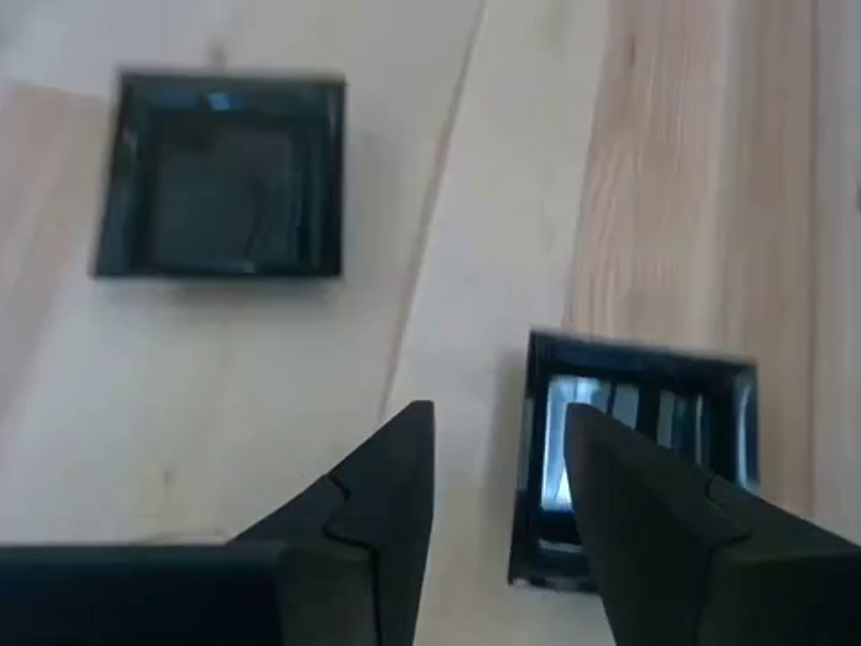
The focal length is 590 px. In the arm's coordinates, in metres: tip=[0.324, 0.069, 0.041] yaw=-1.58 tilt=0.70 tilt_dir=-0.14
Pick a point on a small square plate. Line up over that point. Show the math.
Small square plate: at (680, 426)
Where the gripper would land: (464, 456)
Offset right in the image ≈ 0.058 m
Offset up in the image ≈ 0.008 m
Image right, in the arm's axes = (cos(yaw), sin(yaw)) = (cos(-1.58), sin(-1.58)) = (-0.009, -1.000)
Image up, in the arm's axes = (-sin(yaw), cos(yaw)) = (1.000, -0.009)
Move = offset right * image right + offset up * image up = 0.058 * (-0.009, -1.000) + 0.008 * (1.000, -0.009) = (0.007, -0.058) m
New position = tip + move = (0.324, 0.069) + (0.007, -0.058) = (0.331, 0.011) m
Distance to move = sqrt(0.007^2 + (-0.058)^2) = 0.058 m
Lined up already (within 0.02 m)? 0.058 >= 0.02, so no
